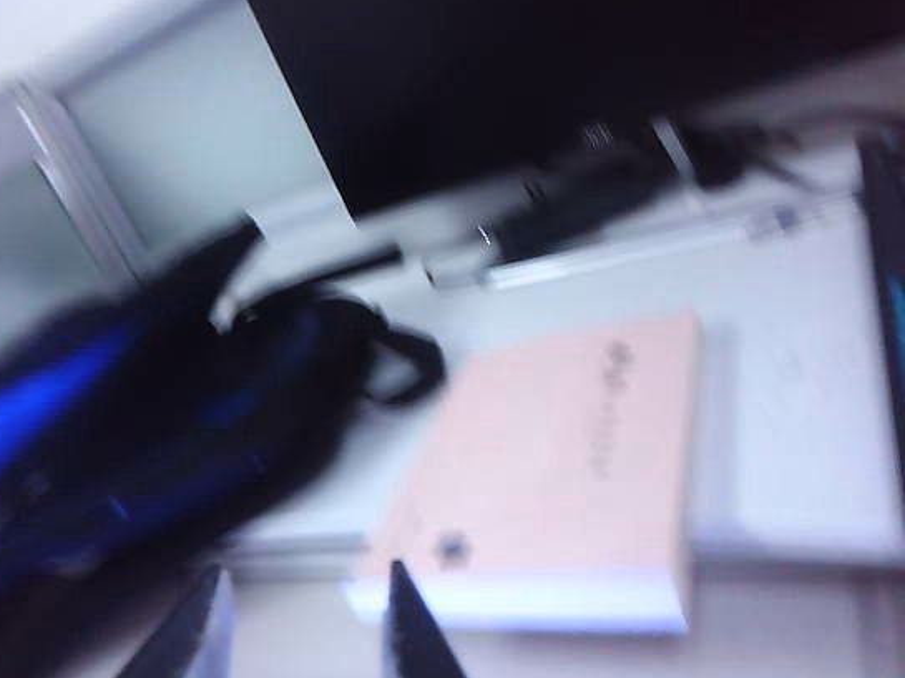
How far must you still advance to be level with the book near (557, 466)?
The book near (557, 466) is 220 millimeters ahead.
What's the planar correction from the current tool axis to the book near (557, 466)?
Move the gripper 93 millimeters right and 201 millimeters down.
